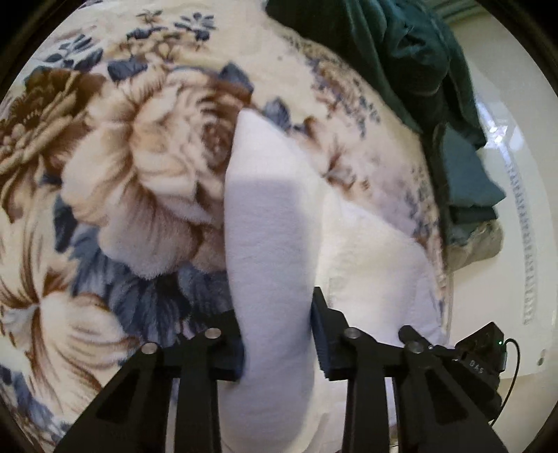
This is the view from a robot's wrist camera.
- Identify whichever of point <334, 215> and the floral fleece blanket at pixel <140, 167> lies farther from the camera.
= point <334, 215>
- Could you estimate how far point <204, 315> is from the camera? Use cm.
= 12.7
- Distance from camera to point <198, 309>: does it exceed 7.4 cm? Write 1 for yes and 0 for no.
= 1
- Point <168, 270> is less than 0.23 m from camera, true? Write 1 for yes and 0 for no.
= 1
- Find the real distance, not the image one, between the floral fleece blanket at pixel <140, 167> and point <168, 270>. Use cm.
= 7.2
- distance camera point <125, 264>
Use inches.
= 4.1
